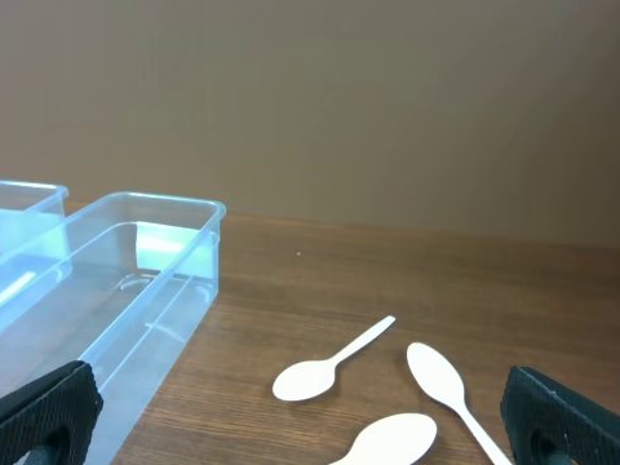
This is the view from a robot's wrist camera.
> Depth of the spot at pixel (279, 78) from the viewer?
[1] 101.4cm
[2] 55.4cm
2
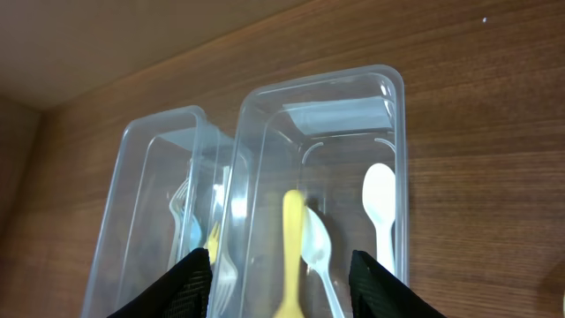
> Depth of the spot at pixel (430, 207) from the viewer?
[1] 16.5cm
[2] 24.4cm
2
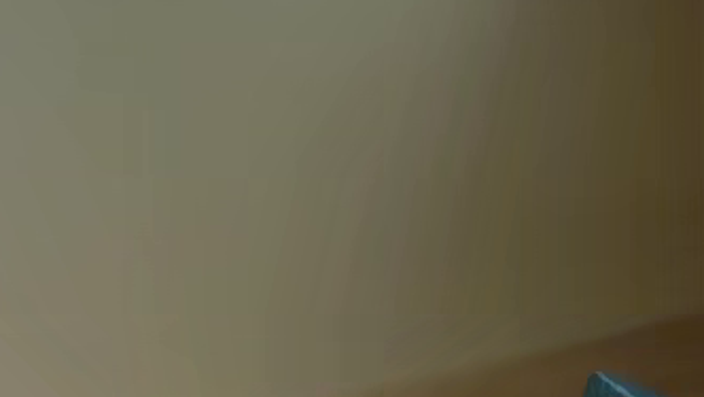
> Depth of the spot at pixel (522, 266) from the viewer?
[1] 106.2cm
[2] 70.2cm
2
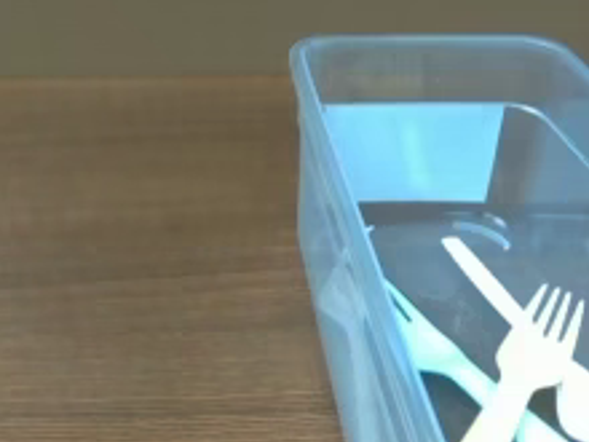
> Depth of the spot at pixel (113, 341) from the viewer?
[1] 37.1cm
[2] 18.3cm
1
